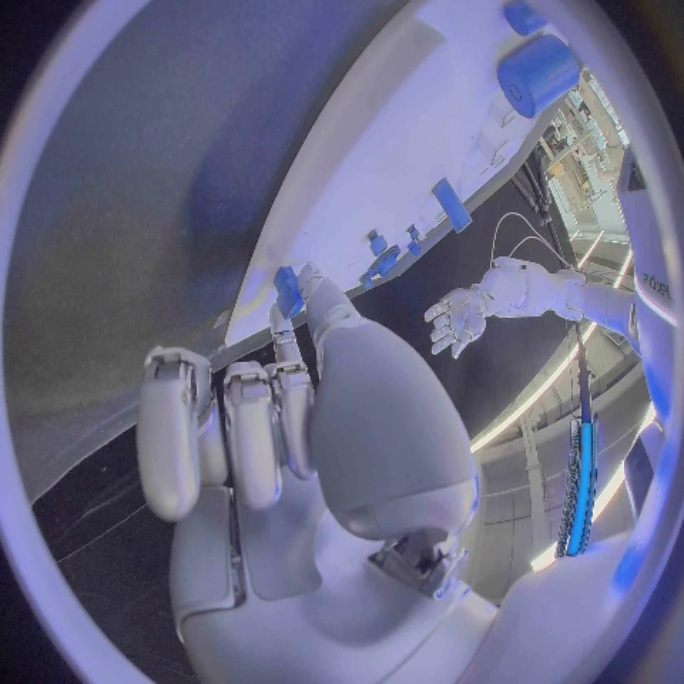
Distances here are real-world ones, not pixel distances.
| Euclidean distance point 490,488 to point 364,178 | 299.7 centimeters |
| range to point 490,488 | 169.2 centimeters |
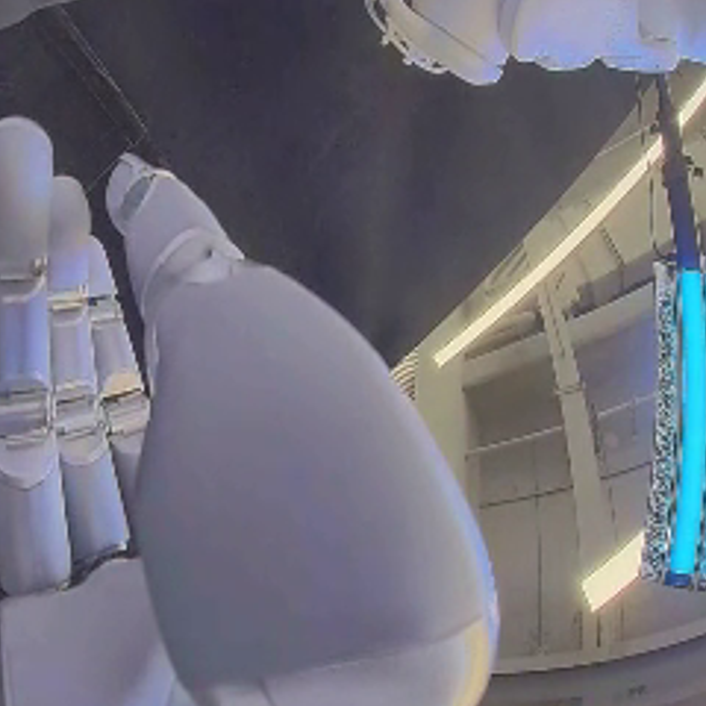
| Euclidean distance point 375,186 to point 95,16 | 82.6 centimeters |
| range to point 380,227 | 116.5 centimeters |
